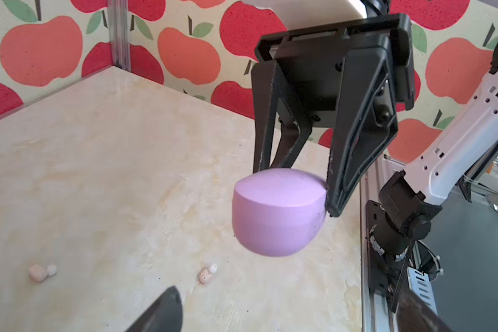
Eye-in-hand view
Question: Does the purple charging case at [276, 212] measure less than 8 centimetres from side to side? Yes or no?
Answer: Yes.

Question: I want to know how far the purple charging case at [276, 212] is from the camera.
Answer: Roughly 0.115 metres.

